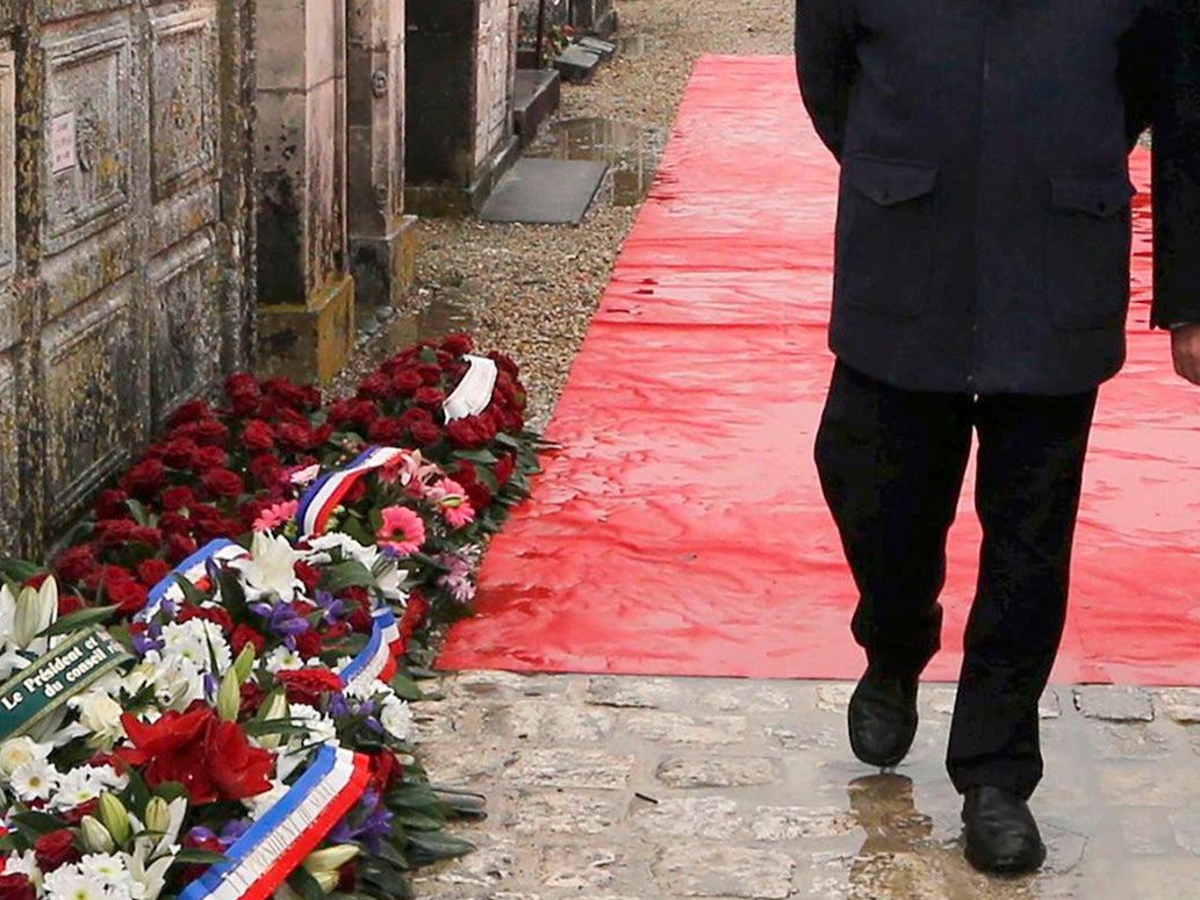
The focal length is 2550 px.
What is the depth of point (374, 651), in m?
5.254
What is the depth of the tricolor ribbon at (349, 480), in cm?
607.4
